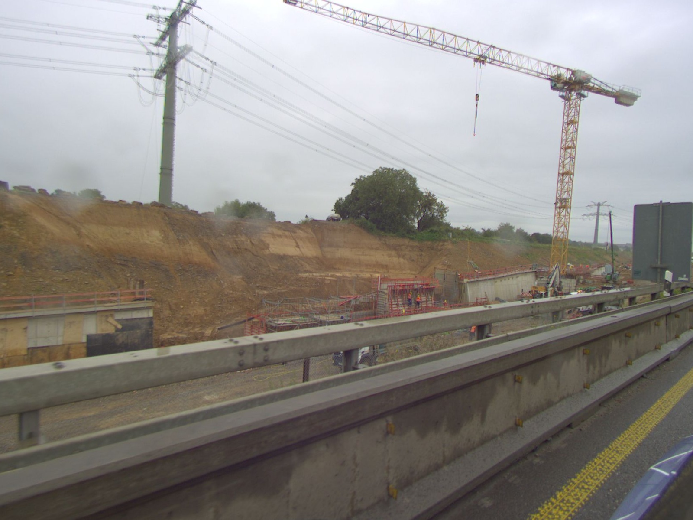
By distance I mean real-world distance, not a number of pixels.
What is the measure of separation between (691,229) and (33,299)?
3837 cm

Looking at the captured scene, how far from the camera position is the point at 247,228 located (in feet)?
238

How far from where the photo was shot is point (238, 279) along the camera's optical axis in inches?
2261

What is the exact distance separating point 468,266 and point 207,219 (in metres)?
45.9

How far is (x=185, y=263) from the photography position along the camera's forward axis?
5410cm

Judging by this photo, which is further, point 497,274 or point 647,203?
point 497,274

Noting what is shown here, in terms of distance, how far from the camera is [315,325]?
52417mm

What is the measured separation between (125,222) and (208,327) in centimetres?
1990

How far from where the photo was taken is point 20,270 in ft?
109

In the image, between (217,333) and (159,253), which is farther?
(159,253)

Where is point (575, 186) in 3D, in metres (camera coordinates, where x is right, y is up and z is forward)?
(34.95, 10.89, 68.22)

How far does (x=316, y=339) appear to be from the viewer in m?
44.8

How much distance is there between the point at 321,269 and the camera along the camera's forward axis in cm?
7465

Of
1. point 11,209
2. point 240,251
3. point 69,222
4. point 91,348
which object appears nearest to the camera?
point 91,348

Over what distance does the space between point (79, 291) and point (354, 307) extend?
30.6 metres

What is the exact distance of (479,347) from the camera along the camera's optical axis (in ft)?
139

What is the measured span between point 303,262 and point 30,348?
46.9 meters

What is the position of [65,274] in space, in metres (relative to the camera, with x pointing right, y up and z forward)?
(-23.65, -1.22, 34.72)

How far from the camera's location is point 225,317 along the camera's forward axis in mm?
49826

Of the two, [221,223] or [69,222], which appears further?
[221,223]

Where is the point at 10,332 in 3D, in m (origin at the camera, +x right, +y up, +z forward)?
(-23.34, -4.85, 28.48)

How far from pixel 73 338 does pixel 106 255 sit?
19.1 metres

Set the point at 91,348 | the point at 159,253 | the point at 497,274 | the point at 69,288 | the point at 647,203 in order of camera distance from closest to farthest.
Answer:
1. the point at 647,203
2. the point at 91,348
3. the point at 69,288
4. the point at 159,253
5. the point at 497,274
